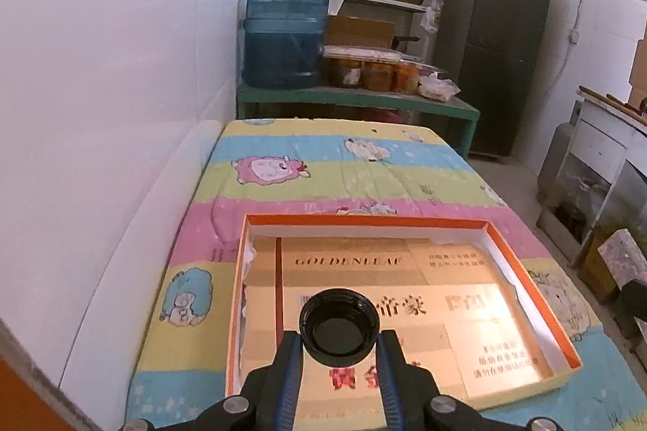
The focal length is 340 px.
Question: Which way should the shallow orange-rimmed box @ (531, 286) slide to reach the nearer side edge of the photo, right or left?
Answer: right

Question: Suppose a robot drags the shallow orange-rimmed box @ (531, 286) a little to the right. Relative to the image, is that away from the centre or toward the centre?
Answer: away from the centre

